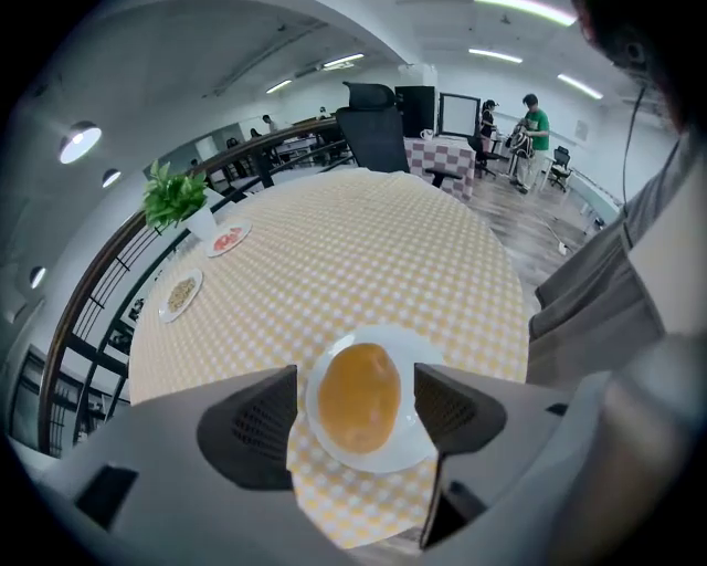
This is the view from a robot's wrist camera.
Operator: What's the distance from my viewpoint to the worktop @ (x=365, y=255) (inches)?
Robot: approximately 11.6 in
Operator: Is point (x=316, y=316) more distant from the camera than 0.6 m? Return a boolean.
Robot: false
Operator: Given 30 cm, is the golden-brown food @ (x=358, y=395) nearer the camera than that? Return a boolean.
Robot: true
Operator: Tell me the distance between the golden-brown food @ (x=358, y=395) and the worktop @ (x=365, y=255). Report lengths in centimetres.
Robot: approximately 22.5 cm
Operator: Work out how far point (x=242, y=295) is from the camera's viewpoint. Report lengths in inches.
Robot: approximately 10.9 in
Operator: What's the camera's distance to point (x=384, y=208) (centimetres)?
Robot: approximately 38.7 cm
